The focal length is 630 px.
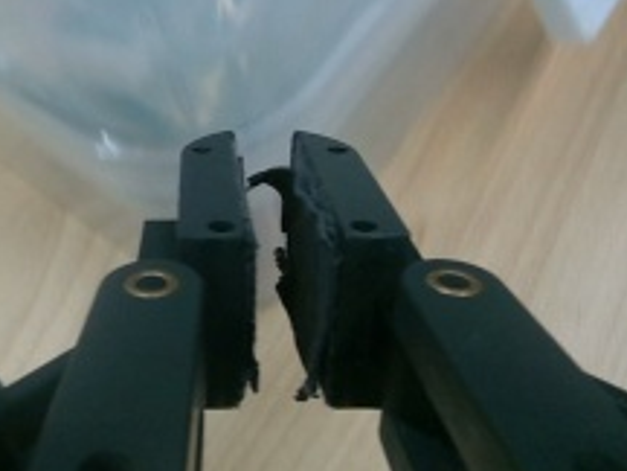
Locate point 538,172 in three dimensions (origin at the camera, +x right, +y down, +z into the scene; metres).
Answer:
(0.080, -0.023, 0.241)

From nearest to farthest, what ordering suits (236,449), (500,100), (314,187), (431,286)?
(431,286) → (314,187) → (236,449) → (500,100)

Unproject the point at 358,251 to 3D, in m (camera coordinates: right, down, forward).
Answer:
(0.006, 0.002, 0.085)

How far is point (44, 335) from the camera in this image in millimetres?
216

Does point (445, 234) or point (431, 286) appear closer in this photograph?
point (431, 286)

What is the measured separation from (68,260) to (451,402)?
0.19 meters

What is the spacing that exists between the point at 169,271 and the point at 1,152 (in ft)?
0.66

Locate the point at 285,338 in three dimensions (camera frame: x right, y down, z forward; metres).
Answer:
(-0.010, 0.035, 0.216)

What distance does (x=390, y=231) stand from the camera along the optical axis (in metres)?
0.09

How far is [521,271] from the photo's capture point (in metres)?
0.23

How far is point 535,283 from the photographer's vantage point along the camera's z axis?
0.735 feet

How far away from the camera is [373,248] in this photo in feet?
0.28

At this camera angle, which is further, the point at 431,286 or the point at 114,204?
the point at 114,204

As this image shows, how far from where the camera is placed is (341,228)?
0.285ft

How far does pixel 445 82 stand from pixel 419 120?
2.1cm

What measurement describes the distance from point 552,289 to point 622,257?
2.6 cm

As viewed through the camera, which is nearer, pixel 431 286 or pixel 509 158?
pixel 431 286

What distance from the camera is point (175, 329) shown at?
0.227 ft

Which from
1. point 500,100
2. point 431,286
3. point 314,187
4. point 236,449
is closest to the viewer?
point 431,286

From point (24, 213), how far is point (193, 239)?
0.593 ft

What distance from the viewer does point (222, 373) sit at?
0.288 feet

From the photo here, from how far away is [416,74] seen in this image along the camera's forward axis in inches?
10.22
